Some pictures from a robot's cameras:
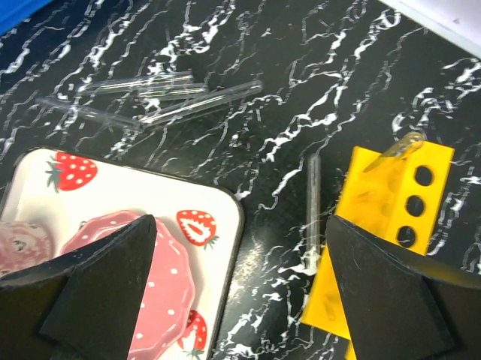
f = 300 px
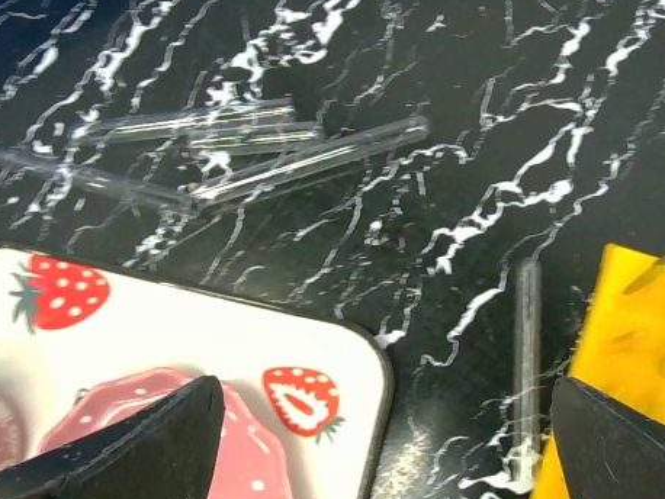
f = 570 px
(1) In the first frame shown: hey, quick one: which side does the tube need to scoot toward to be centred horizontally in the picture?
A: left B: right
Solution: B
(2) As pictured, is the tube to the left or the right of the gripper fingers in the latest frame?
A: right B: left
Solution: B
